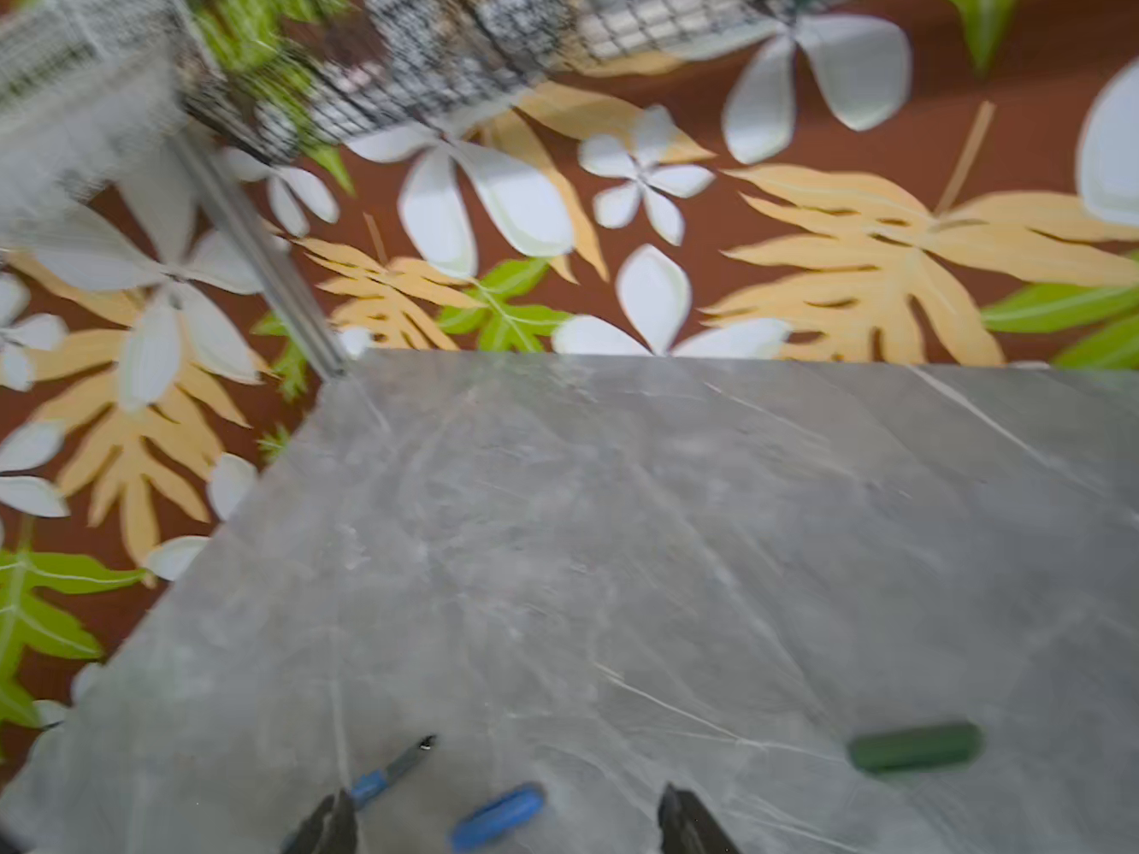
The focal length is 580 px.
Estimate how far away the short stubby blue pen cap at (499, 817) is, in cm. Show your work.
Actual size: about 6.3 cm
Opposite edges: (451, 846), (545, 791)
Size in the image = sqrt((545 - 451)^2 + (846 - 791)^2) = 109 px
Depth = focal length * actual size / size in the image = 580 * 6.3 / 109 = 33.5 cm
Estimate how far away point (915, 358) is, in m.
0.440
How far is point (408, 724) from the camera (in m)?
0.412
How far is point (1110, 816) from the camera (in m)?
0.253
